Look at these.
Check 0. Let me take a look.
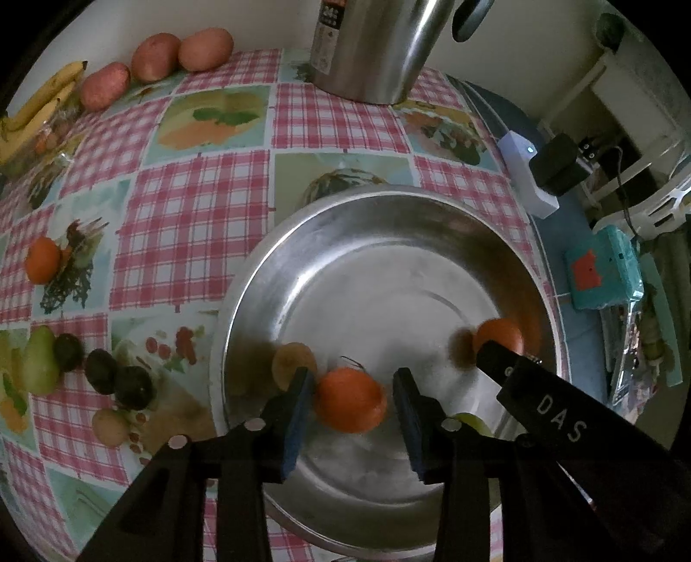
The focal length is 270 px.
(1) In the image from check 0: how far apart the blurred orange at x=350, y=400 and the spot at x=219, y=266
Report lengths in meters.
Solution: 0.12 m
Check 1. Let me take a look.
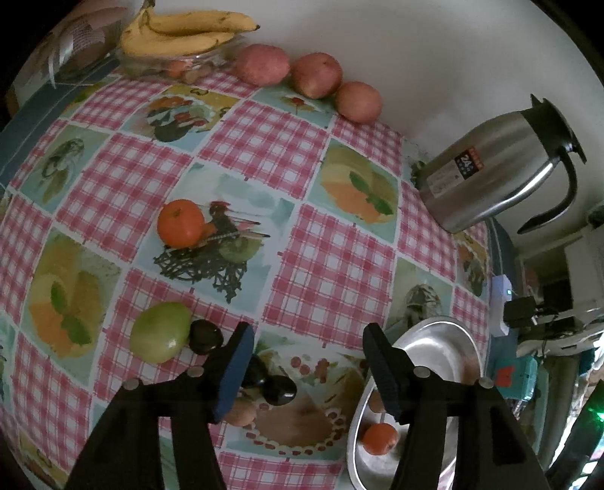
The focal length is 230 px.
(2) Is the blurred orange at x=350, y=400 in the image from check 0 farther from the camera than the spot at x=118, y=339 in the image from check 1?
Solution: no
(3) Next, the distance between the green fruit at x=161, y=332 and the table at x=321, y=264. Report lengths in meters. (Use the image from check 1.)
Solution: 0.15 m
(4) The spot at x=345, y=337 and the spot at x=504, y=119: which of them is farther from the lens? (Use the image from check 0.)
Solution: the spot at x=504, y=119
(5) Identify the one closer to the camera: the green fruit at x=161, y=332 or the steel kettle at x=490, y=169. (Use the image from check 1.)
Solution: the green fruit
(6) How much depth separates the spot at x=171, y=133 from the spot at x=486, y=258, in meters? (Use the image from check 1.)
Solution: 0.16 m
